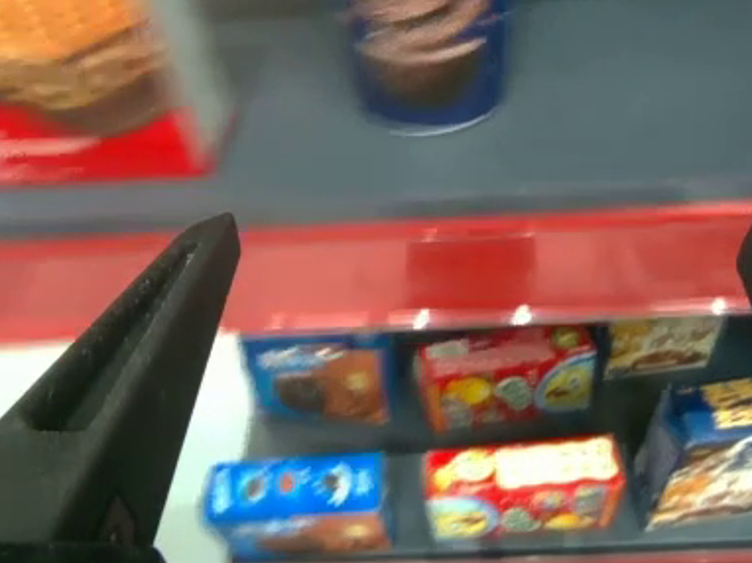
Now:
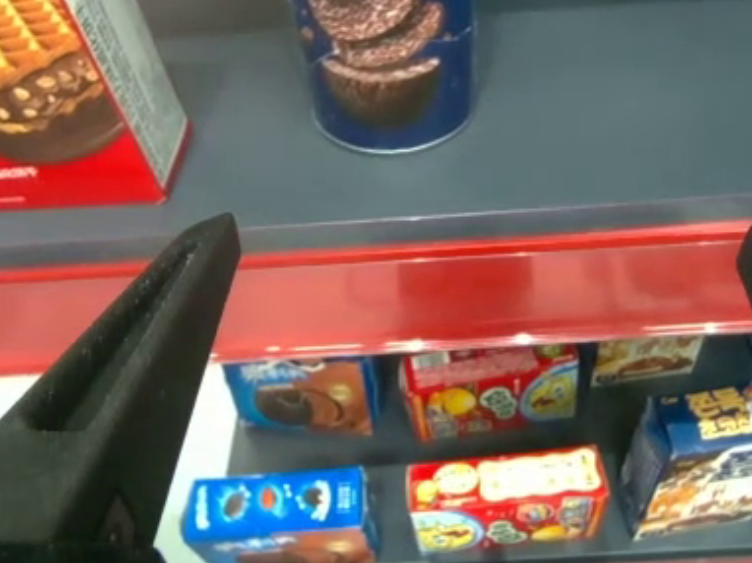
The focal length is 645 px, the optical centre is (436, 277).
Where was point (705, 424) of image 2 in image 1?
[721, 413]
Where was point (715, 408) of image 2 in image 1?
[732, 397]
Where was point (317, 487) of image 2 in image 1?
[336, 472]
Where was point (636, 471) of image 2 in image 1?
[652, 460]
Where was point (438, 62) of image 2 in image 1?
[484, 41]
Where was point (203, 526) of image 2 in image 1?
[222, 510]
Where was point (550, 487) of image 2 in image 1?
[565, 475]
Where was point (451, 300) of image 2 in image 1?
[484, 276]
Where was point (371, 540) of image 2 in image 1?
[387, 525]
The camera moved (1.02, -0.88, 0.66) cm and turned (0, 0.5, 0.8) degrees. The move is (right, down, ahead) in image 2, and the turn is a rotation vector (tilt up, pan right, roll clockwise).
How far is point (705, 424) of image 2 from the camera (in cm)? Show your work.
In image 1: (721, 413)
Lens distortion: small
With the camera's turn undone = (721, 413) rotated by (0, -0.5, -0.8) degrees = (716, 409)
Shift in y = 409 - 424 = -15 px
Pixels from centre = 409 - 277 = 132 px
Depth = (focal length * move down - pixels from centre * move ahead) / shift = (645 * (-0.88) - 132 * 0.66) / (-15) = (-567.6 - 87.12) / (-15) = -654.72 / (-15) = 43.6 cm
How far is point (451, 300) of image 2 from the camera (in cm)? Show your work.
In image 1: (484, 276)
Lens distortion: small
With the camera's turn undone = (484, 276) rotated by (0, -0.5, -0.8) degrees = (478, 275)
Shift in x = 478 - 451 = 27 px
Pixels from centre = 478 - 436 = 42 px
Depth = (focal length * move right - pixels from centre * move ahead) / shift = (645 * 1.02 - 42 * 0.66) / 27 = (657.9 - 27.72) / 27 = 630.18 / 27 = 23.3 cm
